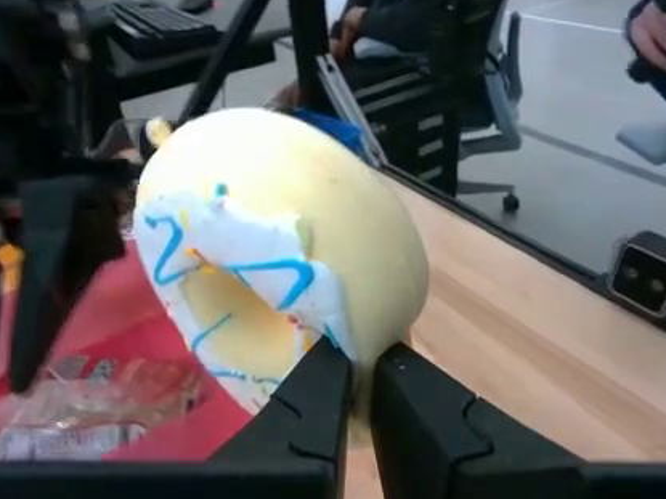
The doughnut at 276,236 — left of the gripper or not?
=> yes
